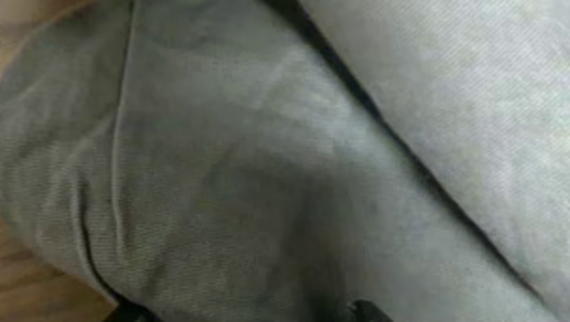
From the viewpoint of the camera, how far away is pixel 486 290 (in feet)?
0.37

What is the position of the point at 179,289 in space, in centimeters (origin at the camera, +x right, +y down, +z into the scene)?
(-1.8, 2.1, 10.3)

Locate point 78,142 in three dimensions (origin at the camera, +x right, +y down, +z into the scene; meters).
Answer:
(-0.037, -0.003, 0.108)

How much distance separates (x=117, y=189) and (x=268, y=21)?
0.04 m

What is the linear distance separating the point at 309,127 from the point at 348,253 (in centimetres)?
2.4

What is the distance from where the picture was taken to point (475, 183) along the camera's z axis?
113 millimetres

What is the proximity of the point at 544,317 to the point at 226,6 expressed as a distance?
0.269 feet

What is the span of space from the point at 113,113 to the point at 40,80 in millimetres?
17

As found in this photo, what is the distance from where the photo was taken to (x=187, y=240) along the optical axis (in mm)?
105

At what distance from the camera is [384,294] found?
111 millimetres

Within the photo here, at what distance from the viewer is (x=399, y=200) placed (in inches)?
4.48

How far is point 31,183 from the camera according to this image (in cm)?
10.6

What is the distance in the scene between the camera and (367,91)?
11.3 centimetres

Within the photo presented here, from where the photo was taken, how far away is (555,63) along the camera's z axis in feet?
0.40

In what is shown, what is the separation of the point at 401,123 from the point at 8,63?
77mm

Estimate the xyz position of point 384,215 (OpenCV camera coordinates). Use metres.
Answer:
(0.018, 0.010, 0.113)

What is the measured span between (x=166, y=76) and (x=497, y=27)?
6.3cm

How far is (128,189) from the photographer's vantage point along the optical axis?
106 mm
